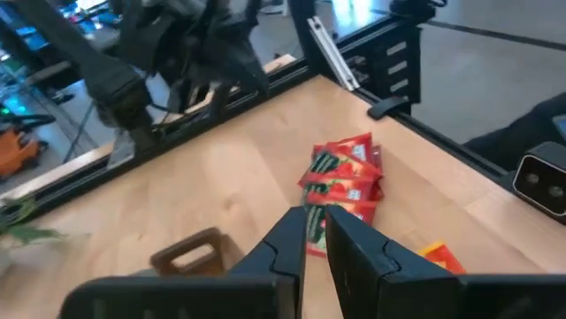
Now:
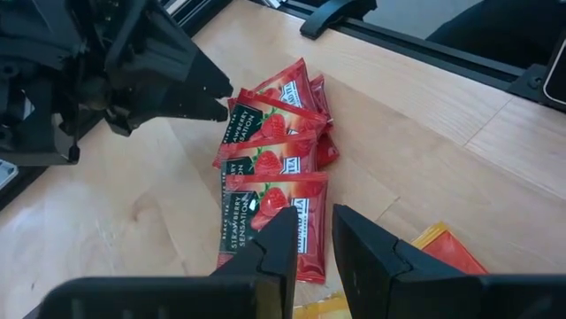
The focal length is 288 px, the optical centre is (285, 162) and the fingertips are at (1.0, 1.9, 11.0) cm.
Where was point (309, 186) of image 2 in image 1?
[362, 209]
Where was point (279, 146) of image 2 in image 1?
[347, 181]
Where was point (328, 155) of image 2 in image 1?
[377, 194]
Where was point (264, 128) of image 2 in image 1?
[339, 168]
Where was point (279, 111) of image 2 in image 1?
[350, 160]
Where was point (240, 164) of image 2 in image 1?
[319, 187]
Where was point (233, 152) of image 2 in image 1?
[315, 179]
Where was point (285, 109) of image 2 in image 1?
[354, 160]
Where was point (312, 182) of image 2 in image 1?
[365, 207]
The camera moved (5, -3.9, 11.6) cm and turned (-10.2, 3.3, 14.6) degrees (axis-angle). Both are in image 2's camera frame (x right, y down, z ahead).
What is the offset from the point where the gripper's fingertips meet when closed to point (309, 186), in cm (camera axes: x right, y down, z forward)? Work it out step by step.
Match in image 1: (362, 209)
Lens distortion: small
Without the rotation = (362, 209) rotated by (10.2, -3.3, -14.6) degrees = (347, 139)
Parallax in y = 139 - 186 = -47 px
Pixels from centre = 139 - 162 = -23 px
Depth = (focal length * move down - pixels from centre * move ahead) / parallax = (288 * (-3.9) - (-23) * 11.6) / (-47) = (-1123.2 - (-266.8)) / (-47) = -856.4 / (-47) = 18.2 cm
Right of the camera = (x - centre x) * depth / focal length = (309 - 285) * 18.2 / 288 = 1.5 cm
Down from the camera = (y - centre y) * depth / focal length = (186 - 162) * 18.2 / 288 = 1.5 cm
From the fingertips = (right, down, depth) - fingertips = (1.5, 1.5, 18.2) - (1.0, 1.9, 11.0) = (0.5, -0.4, 7.2) cm
Between the fingers? no
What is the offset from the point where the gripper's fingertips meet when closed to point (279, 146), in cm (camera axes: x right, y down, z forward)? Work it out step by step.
Match in image 1: (347, 181)
Lens distortion: small
Without the rotation = (347, 181) rotated by (10.2, -3.3, -14.6) degrees = (327, 116)
Parallax in x = 327 - 279 = 48 px
Pixels from centre = 327 - 285 = 42 px
Depth = (focal length * move right - pixels from centre * move ahead) / parallax = (288 * 5 - 42 * 11.6) / 48 = (1440 - 487.2) / 48 = 952.8 / 48 = 19.8 cm
Right of the camera = (x - centre x) * depth / focal length = (279 - 285) * 19.8 / 288 = -0.4 cm
Down from the camera = (y - centre y) * depth / focal length = (146 - 162) * 19.8 / 288 = -1.1 cm
From the fingertips = (right, down, depth) - fingertips = (-0.4, -1.1, 19.8) - (1.0, 1.9, 11.0) = (-1.4, -3.0, 8.8) cm
Between the fingers? no
